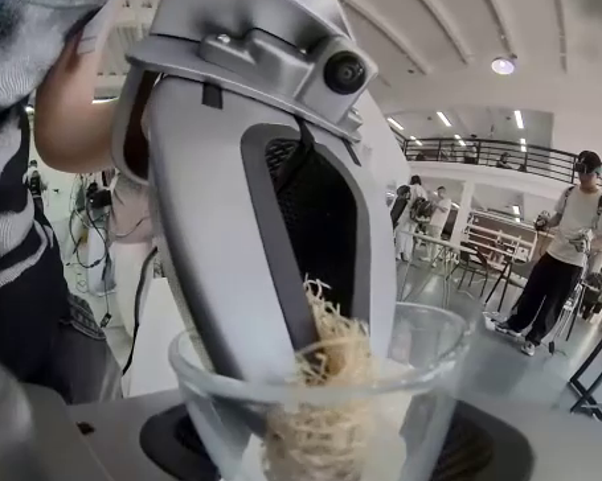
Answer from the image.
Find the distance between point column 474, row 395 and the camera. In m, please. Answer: 0.591 m.
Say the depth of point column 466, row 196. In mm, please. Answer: 4369 mm from the camera.
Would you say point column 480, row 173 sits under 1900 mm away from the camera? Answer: No
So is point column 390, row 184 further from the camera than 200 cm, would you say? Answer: Yes
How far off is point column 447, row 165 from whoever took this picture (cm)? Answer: Looks like 478.7 cm.
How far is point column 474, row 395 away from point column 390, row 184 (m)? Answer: About 4.022 m apart.
